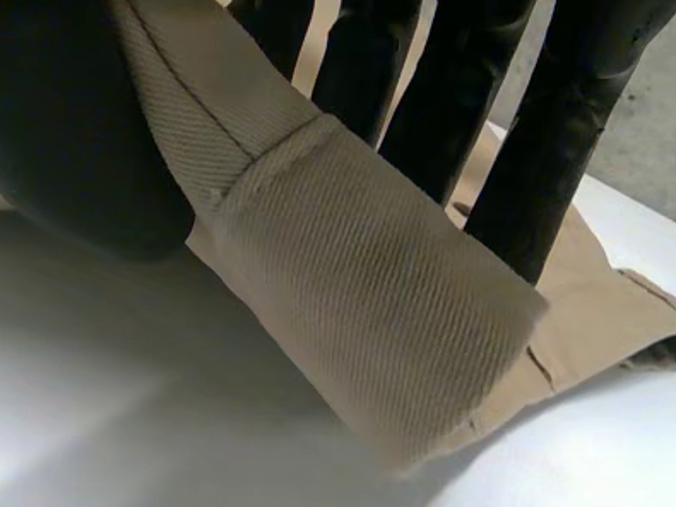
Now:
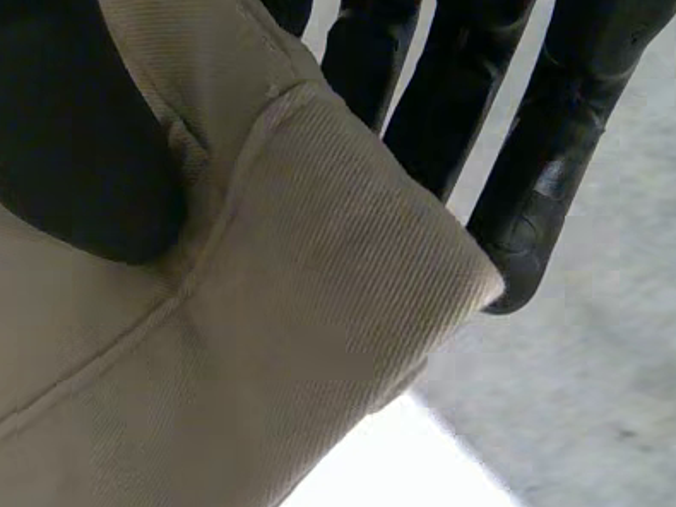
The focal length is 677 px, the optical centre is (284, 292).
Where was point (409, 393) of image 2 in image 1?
[628, 203]
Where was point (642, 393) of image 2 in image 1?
out of view
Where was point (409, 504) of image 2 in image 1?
[671, 277]
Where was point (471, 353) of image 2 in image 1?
out of view
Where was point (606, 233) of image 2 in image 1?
out of view
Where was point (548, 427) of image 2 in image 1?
out of view
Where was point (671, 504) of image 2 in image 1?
out of view
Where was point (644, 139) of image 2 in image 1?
out of view
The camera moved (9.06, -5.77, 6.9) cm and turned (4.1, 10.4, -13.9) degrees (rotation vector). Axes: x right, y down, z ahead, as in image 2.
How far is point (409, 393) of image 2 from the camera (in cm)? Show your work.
Same point in image 1: (628, 203)
Lens distortion: small
Corrected for the turn = (628, 203) rotated by (-4.1, -10.4, 13.9) degrees = (490, 321)
Shift in x = 490 − 409 = 81 px
Pixels from centre = 490 − 284 = 206 px
Depth = (focal length × move right − pixels from centre × move ahead) / shift = (677 × 9.06 − 206 × 6.9) / 81 = (6133.62 − 1421.4) / 81 = 4712.22 / 81 = 58.2 cm
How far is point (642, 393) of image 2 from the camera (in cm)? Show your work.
Same point in image 1: out of view, so can't triangulate
Depth by eye ≈ 53.8 cm
